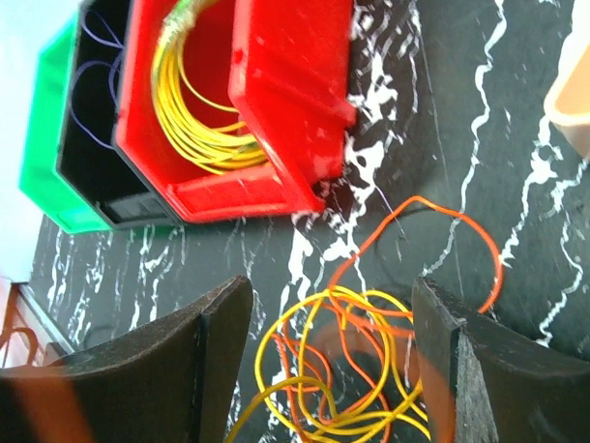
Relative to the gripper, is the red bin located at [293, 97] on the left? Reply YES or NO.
YES
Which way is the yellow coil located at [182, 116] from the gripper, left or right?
Left
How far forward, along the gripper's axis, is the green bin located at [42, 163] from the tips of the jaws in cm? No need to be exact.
23 centimetres
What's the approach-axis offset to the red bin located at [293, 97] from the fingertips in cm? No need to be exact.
9 centimetres
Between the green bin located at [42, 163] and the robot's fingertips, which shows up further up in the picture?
The green bin located at [42, 163]
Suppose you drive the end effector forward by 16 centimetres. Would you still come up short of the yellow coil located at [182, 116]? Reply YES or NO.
NO
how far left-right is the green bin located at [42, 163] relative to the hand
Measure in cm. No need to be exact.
Left: 29 centimetres
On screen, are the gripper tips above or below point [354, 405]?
Above
